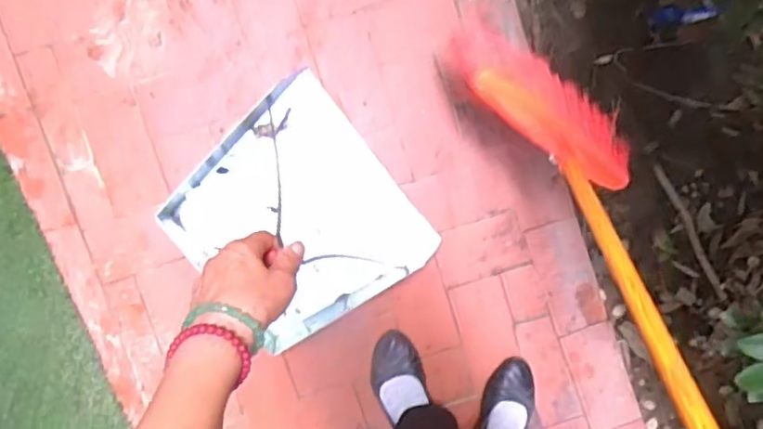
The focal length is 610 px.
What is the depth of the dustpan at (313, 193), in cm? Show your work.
Edge pixels: (257, 102), (398, 283)
Actual size ~ 36.4 cm
Size in pixels = sqrt((398 - 257)**2 + (283 - 102)**2) = 229 px
Distance from the camera = focal length * actual size / size in pixels = 610 * 36.4 / 229 = 97.0 cm
